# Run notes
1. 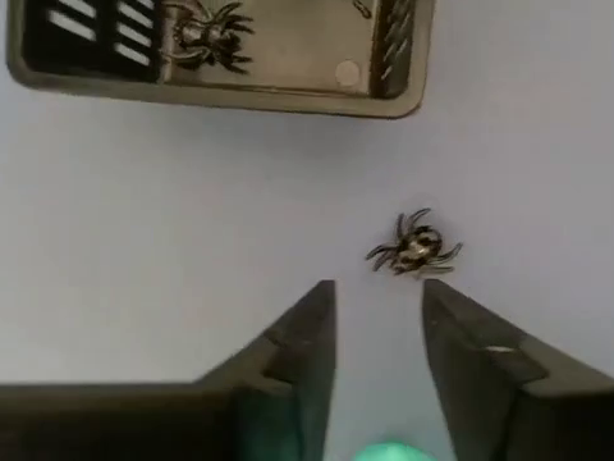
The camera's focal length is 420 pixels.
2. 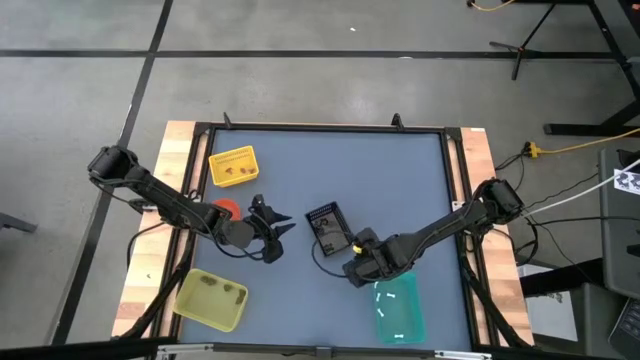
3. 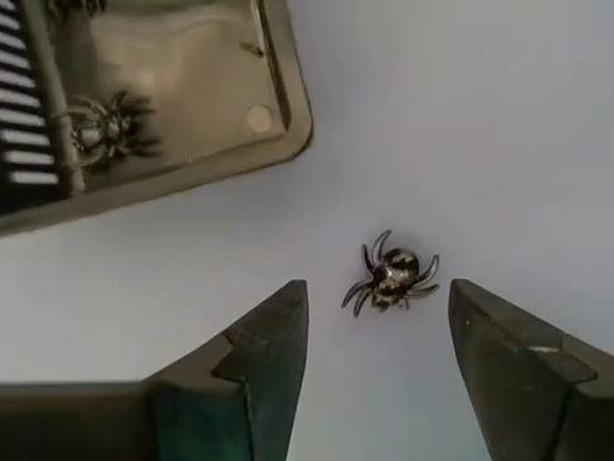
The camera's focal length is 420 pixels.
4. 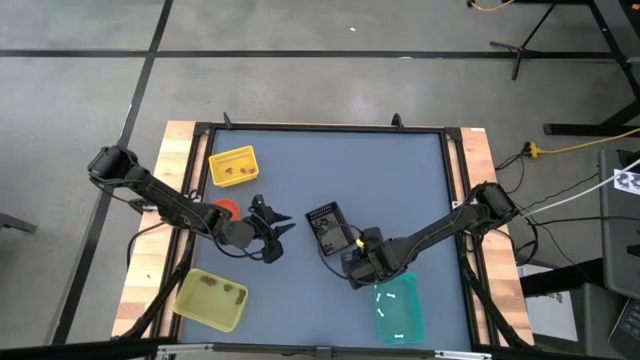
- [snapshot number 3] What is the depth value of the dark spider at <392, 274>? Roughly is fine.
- The photo places the dark spider at <392, 274> at a depth of 14 cm.
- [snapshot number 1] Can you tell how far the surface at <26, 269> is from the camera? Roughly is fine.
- The surface at <26, 269> sits 19 cm from the camera.
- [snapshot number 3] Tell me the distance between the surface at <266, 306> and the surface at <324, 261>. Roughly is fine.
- Measured in 3D, the distance from the surface at <266, 306> to the surface at <324, 261> is 6 cm.
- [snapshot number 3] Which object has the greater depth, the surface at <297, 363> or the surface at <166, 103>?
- Of the surface at <297, 363> and the surface at <166, 103>, the one farther from the camera is the surface at <166, 103>.
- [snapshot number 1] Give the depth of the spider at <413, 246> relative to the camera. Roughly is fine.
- The photo places the spider at <413, 246> at a depth of 16 cm.
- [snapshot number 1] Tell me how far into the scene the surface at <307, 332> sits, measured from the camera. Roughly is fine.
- The distance between the lens and the surface at <307, 332> is 7 cm.
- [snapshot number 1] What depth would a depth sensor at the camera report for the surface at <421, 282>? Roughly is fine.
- The estimated depth of the surface at <421, 282> from the camera is 16 cm.
